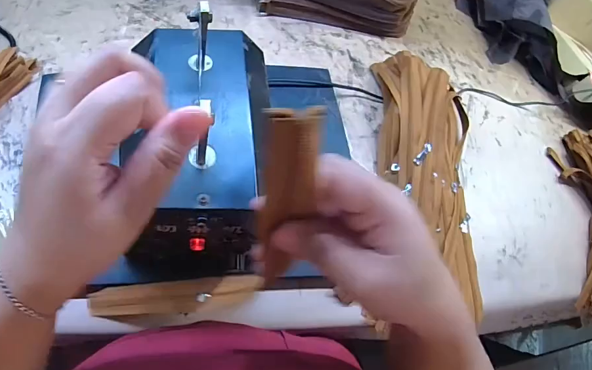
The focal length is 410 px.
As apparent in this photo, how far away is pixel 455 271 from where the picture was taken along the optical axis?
507mm

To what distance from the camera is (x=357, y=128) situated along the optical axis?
57.6cm

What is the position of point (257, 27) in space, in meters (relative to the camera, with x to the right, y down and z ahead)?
(-0.048, -0.249, 0.605)

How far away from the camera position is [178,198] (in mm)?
287

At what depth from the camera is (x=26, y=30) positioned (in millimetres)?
506

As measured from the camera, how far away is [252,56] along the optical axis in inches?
14.34

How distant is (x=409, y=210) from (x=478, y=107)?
568 millimetres

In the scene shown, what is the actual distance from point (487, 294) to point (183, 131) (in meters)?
0.548

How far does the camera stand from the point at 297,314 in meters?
0.442

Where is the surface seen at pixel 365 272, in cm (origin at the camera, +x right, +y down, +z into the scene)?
(3.9, 4.6, 21.7)

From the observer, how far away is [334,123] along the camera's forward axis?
1.785 feet

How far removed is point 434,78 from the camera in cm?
57.6

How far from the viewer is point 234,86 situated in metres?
0.336

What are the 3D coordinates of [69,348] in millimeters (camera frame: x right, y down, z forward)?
(-277, 203, 416)
